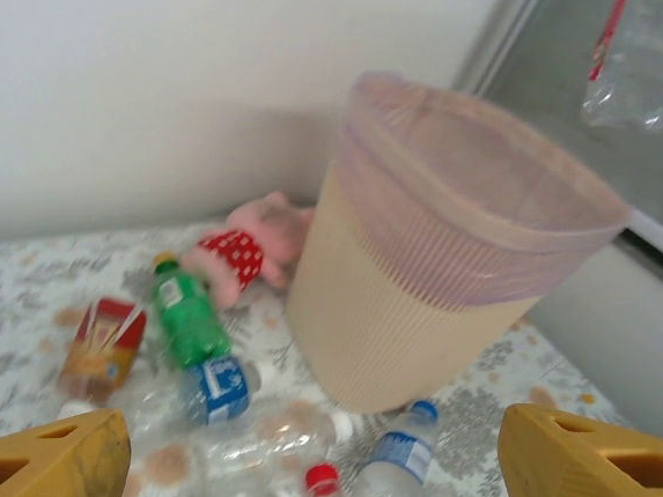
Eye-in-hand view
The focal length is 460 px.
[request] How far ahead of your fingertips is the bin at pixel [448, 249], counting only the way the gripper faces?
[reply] 0.249 metres
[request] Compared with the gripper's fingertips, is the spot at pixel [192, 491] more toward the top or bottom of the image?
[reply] bottom
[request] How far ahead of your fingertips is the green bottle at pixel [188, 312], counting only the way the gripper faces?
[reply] 0.346 metres
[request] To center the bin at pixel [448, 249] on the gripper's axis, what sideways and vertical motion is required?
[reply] 0.105 metres to the right, then 0.069 metres down
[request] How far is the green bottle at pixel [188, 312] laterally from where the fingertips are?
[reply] 0.130 metres to the left
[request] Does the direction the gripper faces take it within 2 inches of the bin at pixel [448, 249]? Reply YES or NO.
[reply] NO
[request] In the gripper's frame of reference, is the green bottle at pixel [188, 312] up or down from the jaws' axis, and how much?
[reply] 0.188 metres down
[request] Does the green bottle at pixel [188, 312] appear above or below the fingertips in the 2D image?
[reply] above
